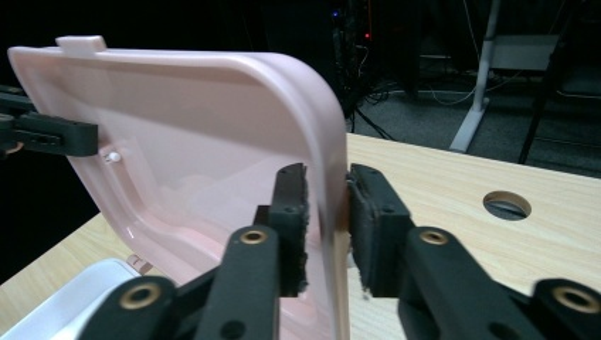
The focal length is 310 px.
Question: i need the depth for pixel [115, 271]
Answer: 24 centimetres

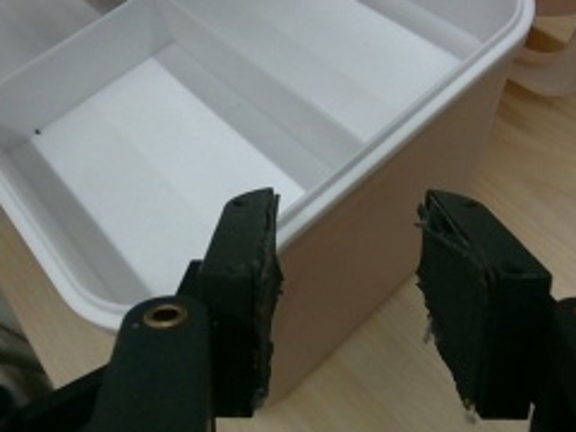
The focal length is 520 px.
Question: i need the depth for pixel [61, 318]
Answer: 27 centimetres

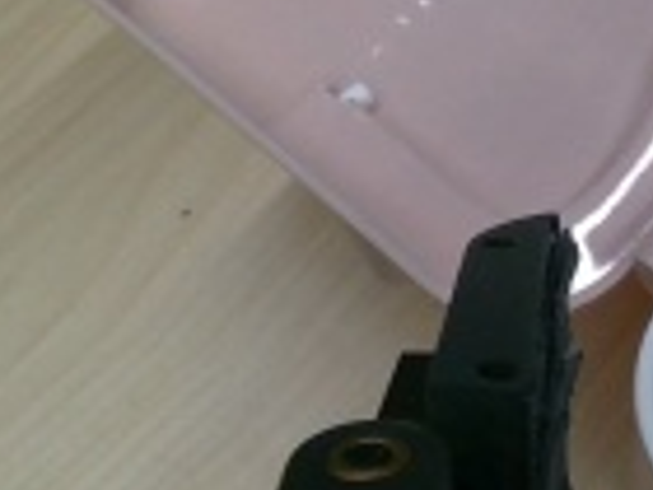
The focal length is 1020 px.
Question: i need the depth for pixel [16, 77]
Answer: 37 centimetres

